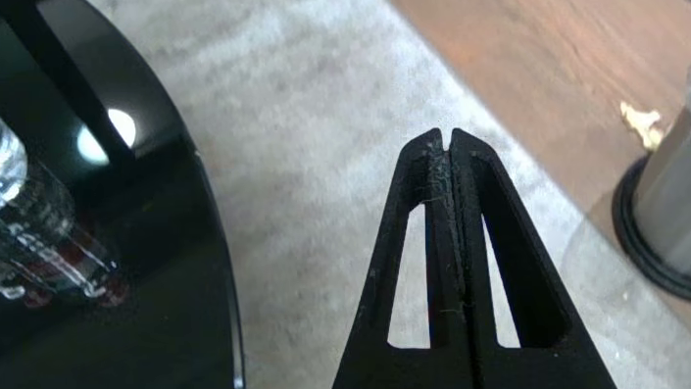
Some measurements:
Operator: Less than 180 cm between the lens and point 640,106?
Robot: Yes.
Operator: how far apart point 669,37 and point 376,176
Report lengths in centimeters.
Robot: 53.6 cm.
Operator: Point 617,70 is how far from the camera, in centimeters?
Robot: 96.3 cm.
